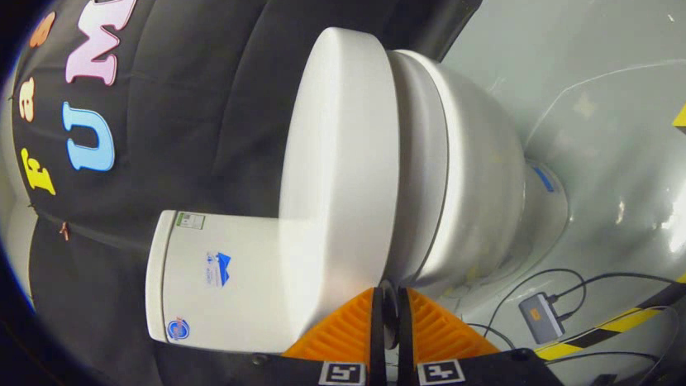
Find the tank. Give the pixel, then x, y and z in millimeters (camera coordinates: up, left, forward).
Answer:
(216, 280), at (-181, 235, 432)

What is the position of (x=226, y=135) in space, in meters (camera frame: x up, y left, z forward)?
(0.205, 0.388, 0.816)

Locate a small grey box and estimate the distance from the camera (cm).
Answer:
[540,316], 32.9 cm

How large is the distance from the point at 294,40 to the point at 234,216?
0.556m

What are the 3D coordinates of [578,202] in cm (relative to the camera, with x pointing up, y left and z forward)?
(-2.4, -39.2, 33.1)

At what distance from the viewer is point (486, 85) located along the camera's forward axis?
57.0cm

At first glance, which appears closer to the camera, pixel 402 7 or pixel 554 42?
pixel 554 42

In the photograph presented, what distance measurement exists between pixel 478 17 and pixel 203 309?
1.078 m

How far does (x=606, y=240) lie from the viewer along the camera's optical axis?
0.878 ft

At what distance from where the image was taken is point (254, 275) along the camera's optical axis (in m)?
0.465

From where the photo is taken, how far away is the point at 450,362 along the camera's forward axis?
2.52 inches

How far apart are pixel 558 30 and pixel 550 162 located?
36.8cm

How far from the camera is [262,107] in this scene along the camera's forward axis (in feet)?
2.548

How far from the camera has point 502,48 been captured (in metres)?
0.512

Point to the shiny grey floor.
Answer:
[621, 86]

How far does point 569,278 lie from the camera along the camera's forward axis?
12.38 inches

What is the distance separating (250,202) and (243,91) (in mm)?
507

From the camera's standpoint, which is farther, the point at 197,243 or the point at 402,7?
the point at 402,7

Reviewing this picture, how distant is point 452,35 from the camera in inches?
27.08

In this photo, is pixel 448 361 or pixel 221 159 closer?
pixel 448 361
